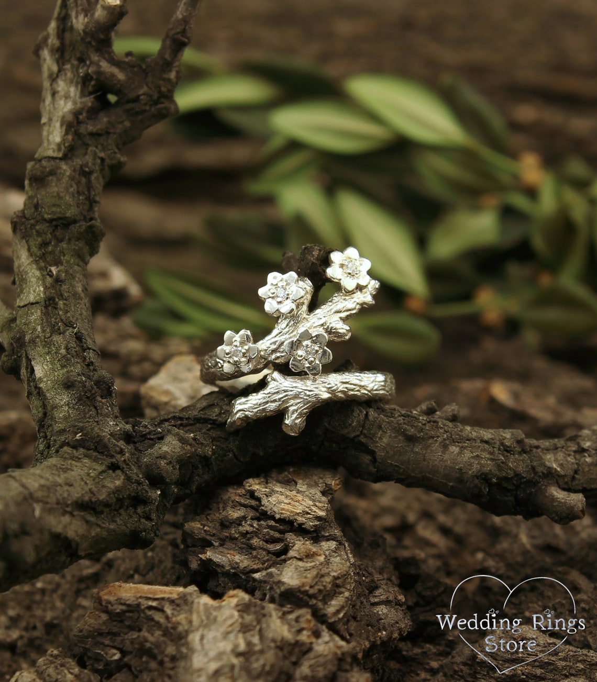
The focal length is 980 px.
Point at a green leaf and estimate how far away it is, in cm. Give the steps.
Location: (331, 127)
Opposite edges: (269, 116), (395, 137)
Size in the image = √((395 − 269)² + (137 − 116)²) = 128 px
Real size ≈ 2.1 cm
Depth = focal length × real size ÷ size in the image = 980 × 2.1 ÷ 128 = 16.1 cm
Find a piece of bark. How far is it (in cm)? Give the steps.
Location: (294, 555)
Opposite edges: (208, 504), (407, 627)
Size in the image = √((407 − 208)² + (627 − 504)²) = 234 px
Real size ≈ 2.4 cm
Depth = focal length × real size ÷ size in the image = 980 × 2.4 ÷ 234 = 10.1 cm
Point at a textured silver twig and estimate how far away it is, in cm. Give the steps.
Location: (293, 327)
Opposite edges: (202, 379), (378, 286)
Size in the image = √((378 − 202)² + (379 − 286)²) = 199 px
Real size ≈ 2.2 cm
Depth = focal length × real size ÷ size in the image = 980 × 2.2 ÷ 199 = 10.8 cm
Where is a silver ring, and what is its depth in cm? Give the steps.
Location: (299, 347)
Opposite edges: (229, 427), (371, 264)
Size in the image = √((371 − 229)² + (427 − 264)²) = 216 px
Real size ≈ 2.4 cm
Depth = focal length × real size ÷ size in the image = 980 × 2.4 ÷ 216 = 10.9 cm
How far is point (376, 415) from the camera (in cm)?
10.7
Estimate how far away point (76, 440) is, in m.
0.094
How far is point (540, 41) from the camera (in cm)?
19.2
